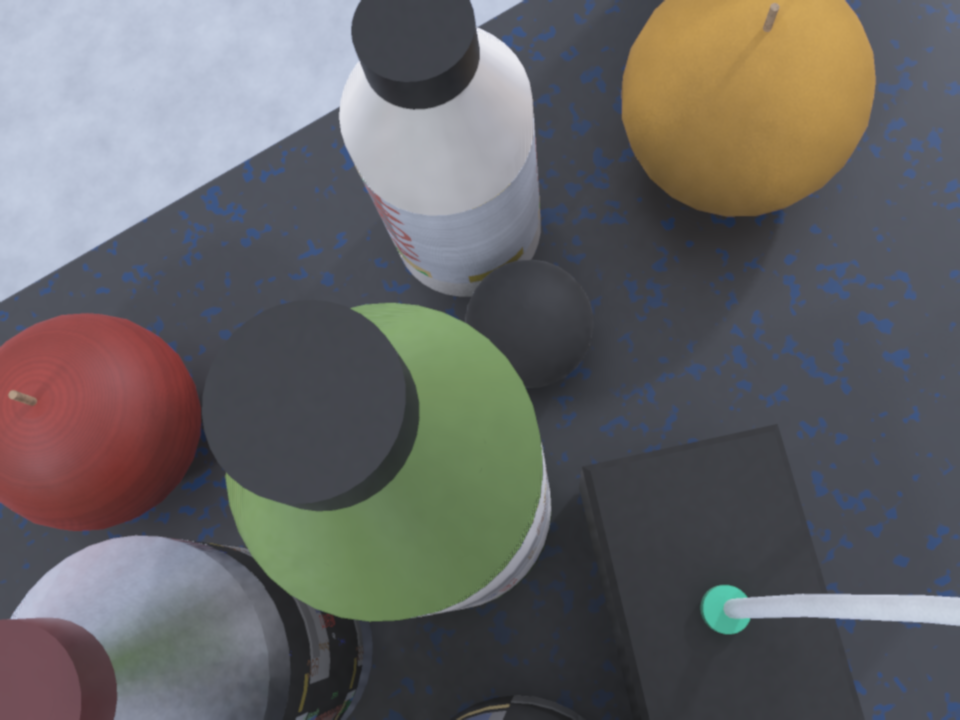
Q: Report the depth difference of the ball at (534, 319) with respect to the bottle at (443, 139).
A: 49 mm
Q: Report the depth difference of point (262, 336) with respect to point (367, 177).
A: -121 mm
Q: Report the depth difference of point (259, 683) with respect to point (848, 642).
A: -96 mm
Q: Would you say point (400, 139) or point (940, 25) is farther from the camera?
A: Point (940, 25)
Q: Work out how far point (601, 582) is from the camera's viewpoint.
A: 302 mm
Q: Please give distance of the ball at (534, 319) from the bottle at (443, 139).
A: 71 mm
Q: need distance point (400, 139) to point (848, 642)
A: 210 mm
